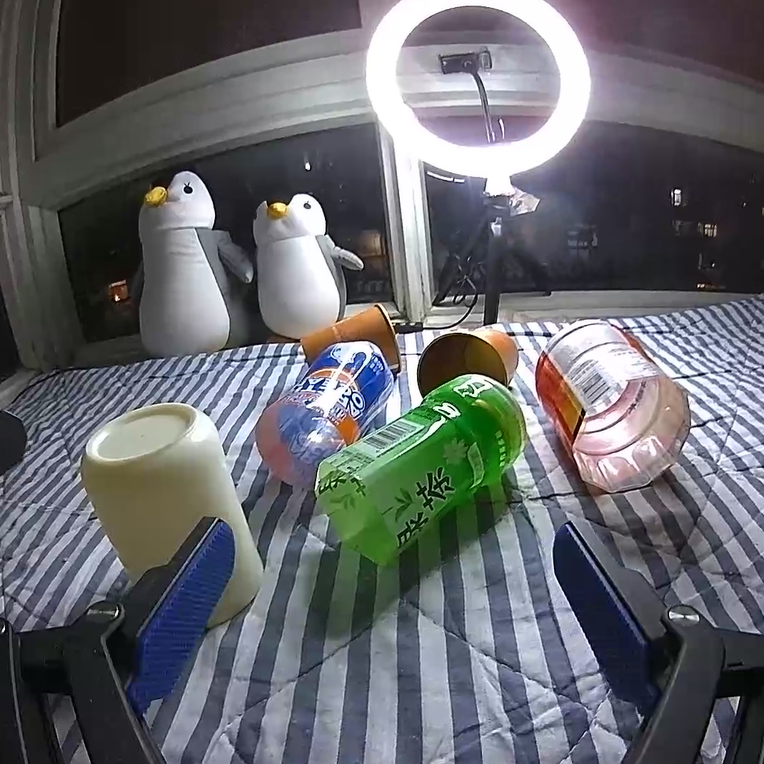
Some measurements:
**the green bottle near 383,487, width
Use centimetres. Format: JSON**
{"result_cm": 5.5}

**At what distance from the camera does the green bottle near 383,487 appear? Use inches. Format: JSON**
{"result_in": 7.9}

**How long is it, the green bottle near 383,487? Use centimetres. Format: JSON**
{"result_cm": 12.6}

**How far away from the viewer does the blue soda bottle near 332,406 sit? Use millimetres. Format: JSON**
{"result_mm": 279}

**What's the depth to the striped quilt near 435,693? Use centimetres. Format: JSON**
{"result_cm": 14.8}

